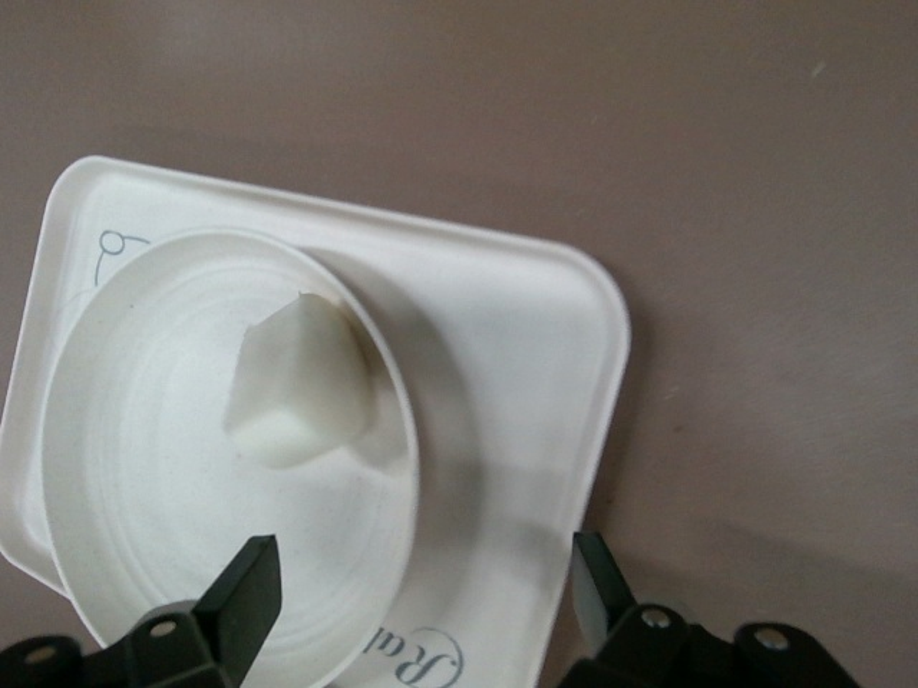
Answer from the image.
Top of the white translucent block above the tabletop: 3.6 centimeters
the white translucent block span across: 6.3 centimeters
